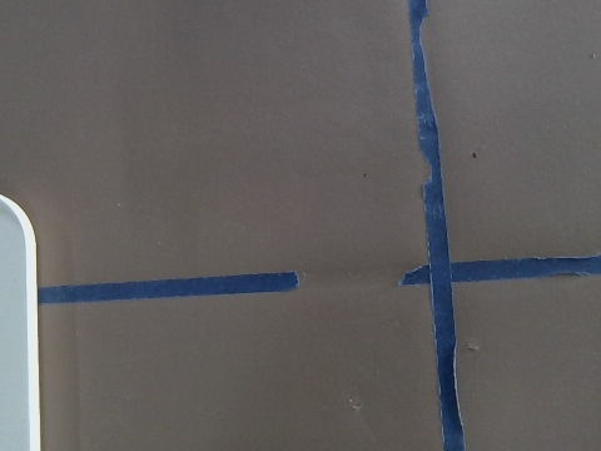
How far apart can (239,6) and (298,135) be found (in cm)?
8.2

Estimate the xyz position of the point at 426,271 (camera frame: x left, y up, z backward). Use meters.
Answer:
(-0.063, -0.023, -0.294)

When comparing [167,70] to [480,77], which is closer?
[480,77]

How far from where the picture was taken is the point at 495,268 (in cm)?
28.9

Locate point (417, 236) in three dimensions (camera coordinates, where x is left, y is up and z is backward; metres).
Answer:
(-0.059, -0.005, -0.296)

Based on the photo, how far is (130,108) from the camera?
0.33 m

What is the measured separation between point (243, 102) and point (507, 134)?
139mm

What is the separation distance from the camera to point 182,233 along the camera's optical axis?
0.32 metres

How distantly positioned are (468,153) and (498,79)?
0.133ft

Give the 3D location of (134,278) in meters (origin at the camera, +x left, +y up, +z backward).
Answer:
(0.092, -0.029, -0.319)

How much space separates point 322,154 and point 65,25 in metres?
0.17

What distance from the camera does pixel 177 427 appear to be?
0.31 metres

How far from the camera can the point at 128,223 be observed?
1.056 ft

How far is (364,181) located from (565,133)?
10.0cm

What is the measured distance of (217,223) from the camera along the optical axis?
31.4 cm

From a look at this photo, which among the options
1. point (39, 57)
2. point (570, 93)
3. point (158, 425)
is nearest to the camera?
point (570, 93)

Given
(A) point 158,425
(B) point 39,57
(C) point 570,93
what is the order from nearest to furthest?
1. (C) point 570,93
2. (A) point 158,425
3. (B) point 39,57

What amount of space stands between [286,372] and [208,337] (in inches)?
1.79

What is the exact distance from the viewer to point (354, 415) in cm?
29.5

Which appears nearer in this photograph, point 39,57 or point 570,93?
point 570,93

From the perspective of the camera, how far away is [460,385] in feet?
0.94

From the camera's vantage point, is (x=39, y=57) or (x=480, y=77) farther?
(x=39, y=57)

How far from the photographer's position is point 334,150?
0.31 m
